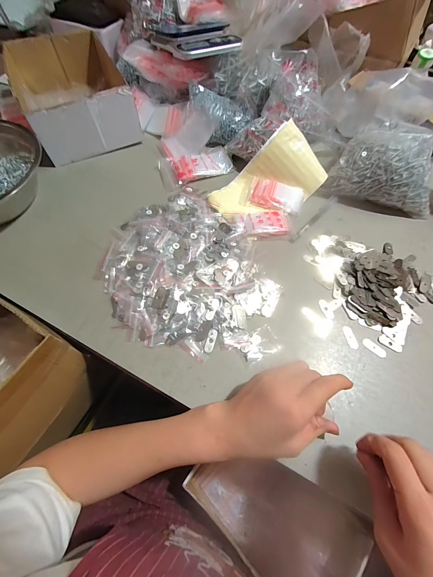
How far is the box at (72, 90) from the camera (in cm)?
55.5
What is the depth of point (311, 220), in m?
0.47
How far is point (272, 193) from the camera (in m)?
0.48
